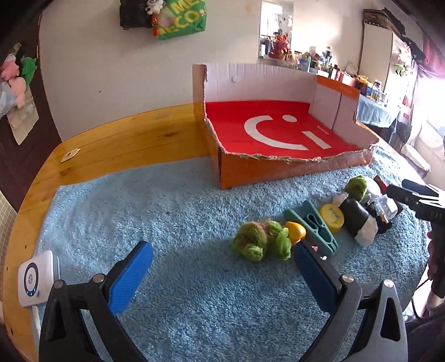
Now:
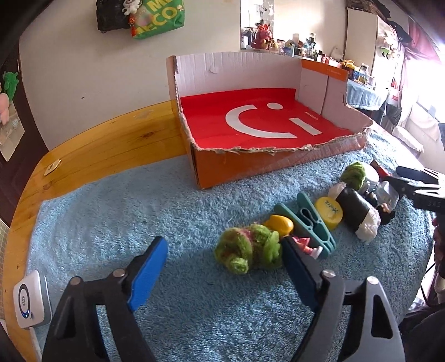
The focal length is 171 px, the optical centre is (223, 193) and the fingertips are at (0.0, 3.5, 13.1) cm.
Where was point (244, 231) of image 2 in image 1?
[260, 225]
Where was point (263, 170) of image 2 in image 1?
[277, 176]
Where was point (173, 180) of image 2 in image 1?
[195, 178]
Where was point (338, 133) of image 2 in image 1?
[346, 148]
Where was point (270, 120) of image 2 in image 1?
[284, 132]
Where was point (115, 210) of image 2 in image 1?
[139, 200]
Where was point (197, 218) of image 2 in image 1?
[217, 213]
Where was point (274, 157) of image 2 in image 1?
[288, 165]
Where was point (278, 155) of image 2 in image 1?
[292, 164]
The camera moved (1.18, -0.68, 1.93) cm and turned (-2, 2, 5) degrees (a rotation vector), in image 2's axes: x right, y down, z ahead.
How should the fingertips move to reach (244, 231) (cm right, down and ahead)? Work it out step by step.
Match in image 1: (260, 225)
Lens distortion: small
With the camera's turn undone = (260, 225) rotated by (2, -2, -5) degrees = (256, 216)
Disparity in y = 216 − 231 = -15 px
Pixels from centre = 216 − 193 = 23 px
Depth = (focal length × move down − pixels from centre × move ahead) ÷ disparity = (171 × (-0.68) − 23 × 1.93) ÷ (-15) = (-116.28 − 44.39) ÷ (-15) = -160.67 ÷ (-15) = 10.7 cm
Right of the camera = (x − centre x) × depth ÷ focal length = (244 − 223) × 10.7 ÷ 171 = 1.3 cm
Down from the camera = (y − centre y) × depth ÷ focal length = (231 − 193) × 10.7 ÷ 171 = 2.4 cm
From the fingertips = (right, down, depth) − fingertips = (1.3, 2.4, 10.7) − (0.0, 3.5, 13.1) = (1.3, -1.1, -2.4) cm
Between the fingers? maybe
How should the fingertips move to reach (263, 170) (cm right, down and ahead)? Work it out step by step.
Match in image 1: (277, 176)
Lens distortion: small
With the camera's turn undone = (277, 176) rotated by (2, -2, -5) degrees = (269, 166)
Disparity in x = 269 − 263 = 6 px, too small to triangulate
Depth ≈ 16.1 cm
Right of the camera ≈ 3.9 cm
Down from the camera ≈ -2.3 cm
From the fingertips = (right, down, depth) − fingertips = (3.9, -2.3, 16.1) − (0.0, 3.5, 13.1) = (3.9, -5.8, 3.0) cm
Between the fingers? no
